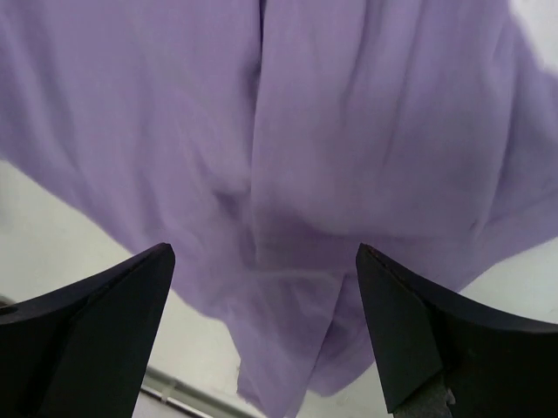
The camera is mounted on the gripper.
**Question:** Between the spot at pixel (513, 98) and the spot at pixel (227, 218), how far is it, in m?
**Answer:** 0.160 meters

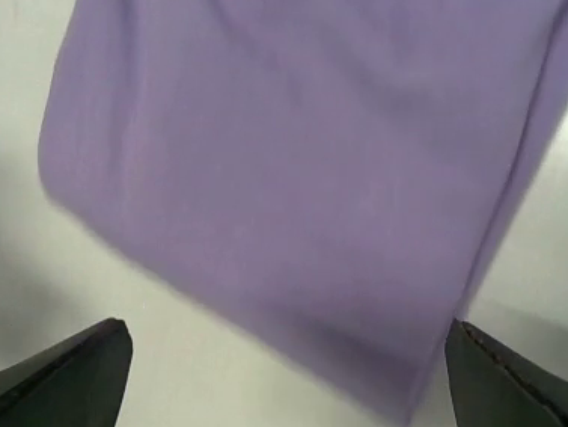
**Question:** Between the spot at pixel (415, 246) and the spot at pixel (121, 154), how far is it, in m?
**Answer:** 0.154 meters

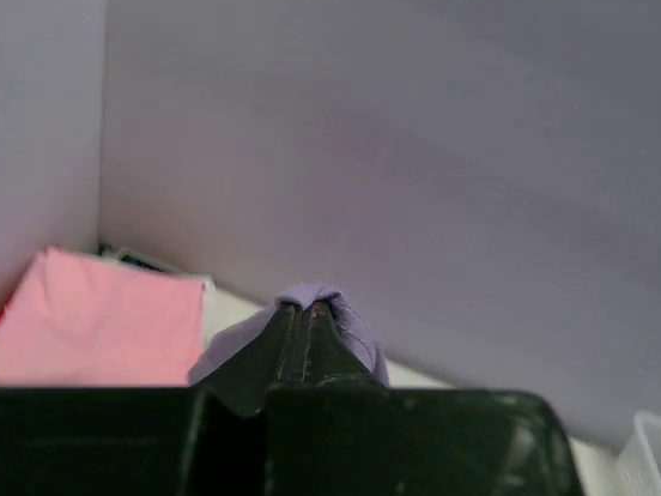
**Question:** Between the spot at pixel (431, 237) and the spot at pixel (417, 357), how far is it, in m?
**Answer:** 0.248 meters

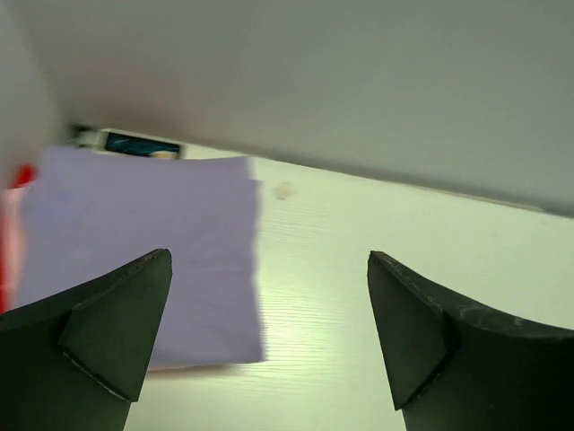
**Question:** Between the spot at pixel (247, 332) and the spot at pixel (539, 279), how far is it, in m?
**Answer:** 0.533 meters

